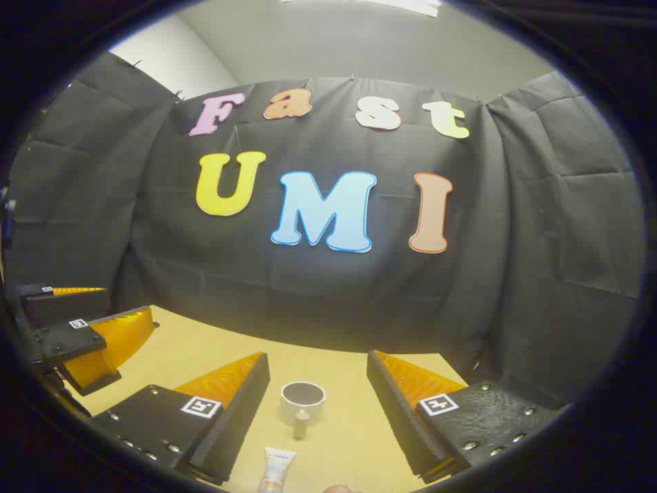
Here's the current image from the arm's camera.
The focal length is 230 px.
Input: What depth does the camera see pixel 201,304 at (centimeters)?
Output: ~73.6 centimeters.
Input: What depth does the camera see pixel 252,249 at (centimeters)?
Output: ~74.4 centimeters.
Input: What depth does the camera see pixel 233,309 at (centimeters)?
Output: ~73.4 centimeters.
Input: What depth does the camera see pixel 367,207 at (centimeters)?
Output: ~72.4 centimeters.
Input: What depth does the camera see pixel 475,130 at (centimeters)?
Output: ~72.0 centimeters.
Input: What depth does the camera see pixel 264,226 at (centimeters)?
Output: ~74.7 centimeters.
